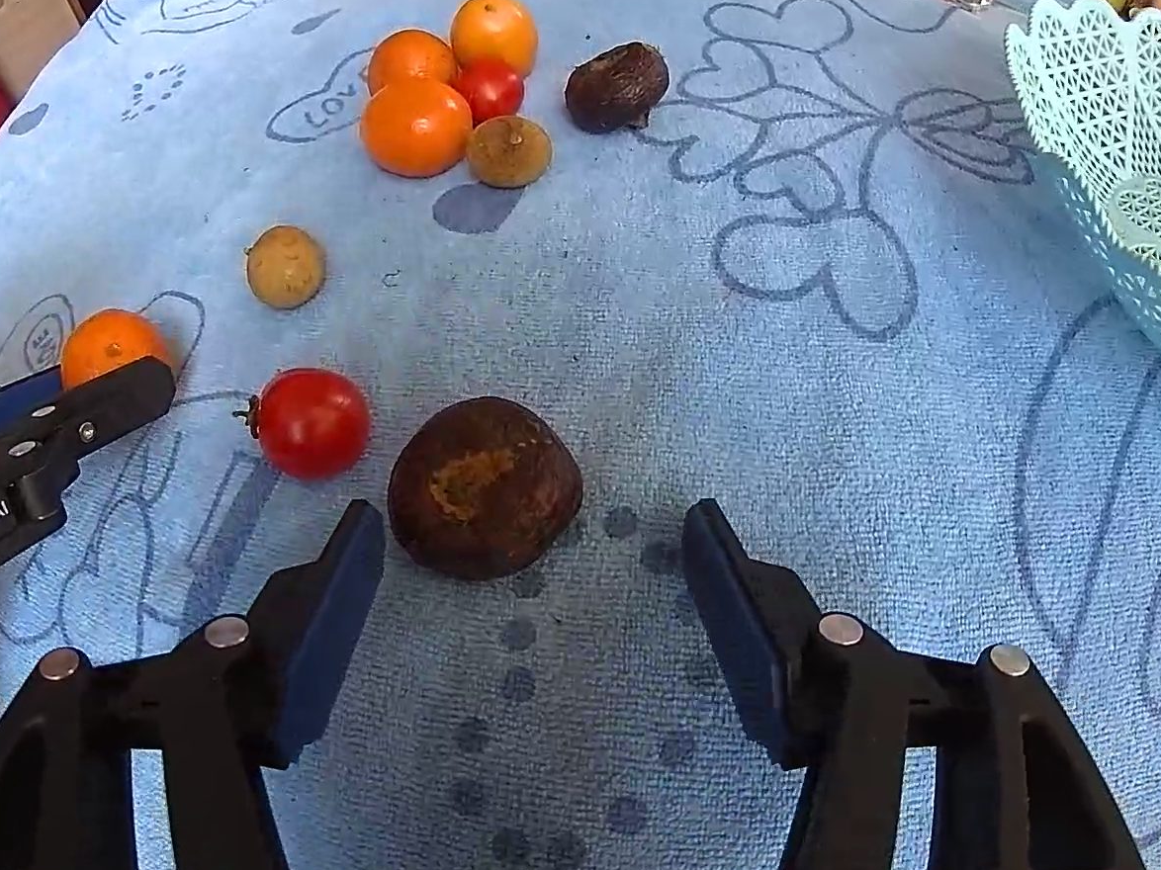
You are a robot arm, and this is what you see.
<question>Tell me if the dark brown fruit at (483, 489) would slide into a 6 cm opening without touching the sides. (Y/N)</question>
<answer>Y.</answer>
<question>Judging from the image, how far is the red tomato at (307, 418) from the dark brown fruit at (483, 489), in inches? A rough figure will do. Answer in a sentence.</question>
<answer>A string stretched from the red tomato at (307, 418) to the dark brown fruit at (483, 489) would measure 2 in.</answer>
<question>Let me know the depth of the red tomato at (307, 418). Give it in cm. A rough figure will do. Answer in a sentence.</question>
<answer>In this image, the depth of the red tomato at (307, 418) is roughly 14 cm.</answer>
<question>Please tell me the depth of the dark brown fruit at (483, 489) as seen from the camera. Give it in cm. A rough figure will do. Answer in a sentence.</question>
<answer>From where the picture was taken, the dark brown fruit at (483, 489) is about 12 cm away.</answer>
